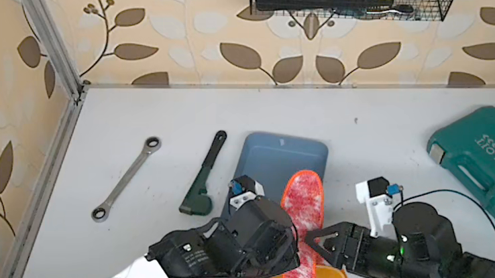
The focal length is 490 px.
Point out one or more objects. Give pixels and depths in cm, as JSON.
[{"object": "silver combination wrench", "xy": [100, 214], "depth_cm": 100.0}, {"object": "green pipe wrench", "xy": [198, 201], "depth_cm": 101.1}, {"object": "aluminium frame", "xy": [65, 75], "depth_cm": 120.6}]
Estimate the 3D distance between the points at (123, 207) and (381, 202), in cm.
55.2
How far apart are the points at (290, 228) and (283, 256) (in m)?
0.038
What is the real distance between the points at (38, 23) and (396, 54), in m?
0.823
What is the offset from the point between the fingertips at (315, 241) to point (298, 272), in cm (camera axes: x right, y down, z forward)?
-2.7, 4.6, -1.3
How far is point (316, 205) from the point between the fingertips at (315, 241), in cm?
5.6
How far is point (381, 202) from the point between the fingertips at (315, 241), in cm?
12.5
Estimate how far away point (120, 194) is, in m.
1.037
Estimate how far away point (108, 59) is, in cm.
120.2
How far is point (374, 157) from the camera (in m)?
1.091
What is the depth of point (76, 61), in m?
1.217
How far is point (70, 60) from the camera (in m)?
1.212
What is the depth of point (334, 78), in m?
1.249
